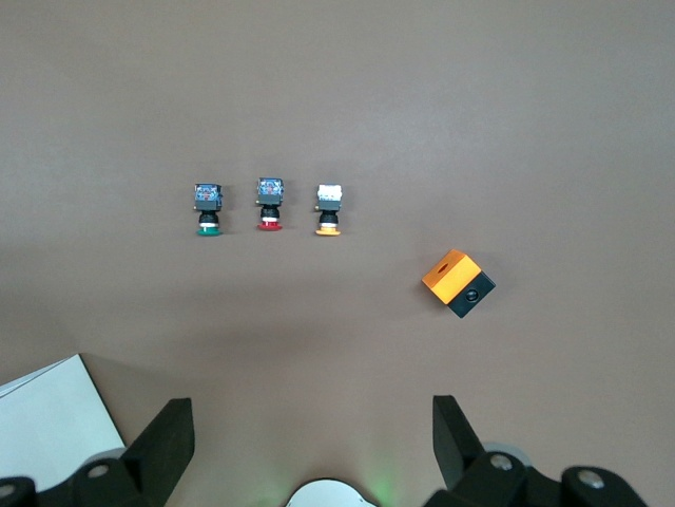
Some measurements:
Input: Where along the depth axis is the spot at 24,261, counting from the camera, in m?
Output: Close to 0.663 m.
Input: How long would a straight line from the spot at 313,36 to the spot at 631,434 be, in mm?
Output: Best guess: 849 mm.
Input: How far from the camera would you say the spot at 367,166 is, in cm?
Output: 64.3 cm or so.
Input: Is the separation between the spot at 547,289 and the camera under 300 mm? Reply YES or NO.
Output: NO
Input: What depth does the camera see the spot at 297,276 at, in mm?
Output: Roughly 668 mm from the viewpoint.
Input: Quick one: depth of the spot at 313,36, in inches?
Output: 24.1 in or so.
